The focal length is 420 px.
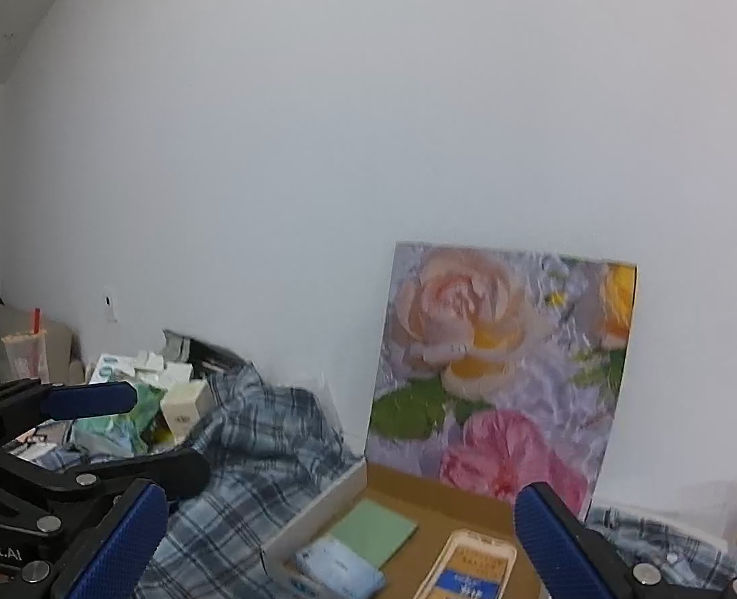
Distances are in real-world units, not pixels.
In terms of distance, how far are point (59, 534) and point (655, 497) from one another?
1.882 feet

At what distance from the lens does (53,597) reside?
0.043m

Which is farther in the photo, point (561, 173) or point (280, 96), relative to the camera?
point (280, 96)

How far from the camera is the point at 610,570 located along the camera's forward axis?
0.060 m

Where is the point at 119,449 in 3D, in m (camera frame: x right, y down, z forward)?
(-0.314, 0.180, 0.430)

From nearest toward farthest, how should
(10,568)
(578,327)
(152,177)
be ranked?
(10,568), (578,327), (152,177)

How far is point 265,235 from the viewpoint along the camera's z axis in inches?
25.72

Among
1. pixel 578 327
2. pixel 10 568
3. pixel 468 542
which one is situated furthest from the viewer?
pixel 578 327

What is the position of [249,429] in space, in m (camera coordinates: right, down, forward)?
(-0.149, 0.161, 0.490)

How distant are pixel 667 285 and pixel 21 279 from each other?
230.4 cm

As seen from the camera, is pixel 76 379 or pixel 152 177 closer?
pixel 152 177

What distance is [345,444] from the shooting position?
21.91 inches

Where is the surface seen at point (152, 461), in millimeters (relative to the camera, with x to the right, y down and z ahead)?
(-74, 54, 121)

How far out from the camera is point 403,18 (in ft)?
1.611

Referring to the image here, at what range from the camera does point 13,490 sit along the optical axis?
0.292ft

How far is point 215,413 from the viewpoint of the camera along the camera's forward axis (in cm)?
49.8

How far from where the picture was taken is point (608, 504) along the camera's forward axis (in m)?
0.418

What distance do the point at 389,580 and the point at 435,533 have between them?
0.264 feet

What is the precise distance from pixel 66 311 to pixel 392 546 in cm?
137.7

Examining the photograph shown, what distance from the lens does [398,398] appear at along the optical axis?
0.501 m

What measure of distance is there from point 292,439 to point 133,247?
0.660m

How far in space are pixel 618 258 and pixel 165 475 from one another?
1.501ft

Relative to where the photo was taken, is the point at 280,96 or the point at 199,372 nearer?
the point at 280,96
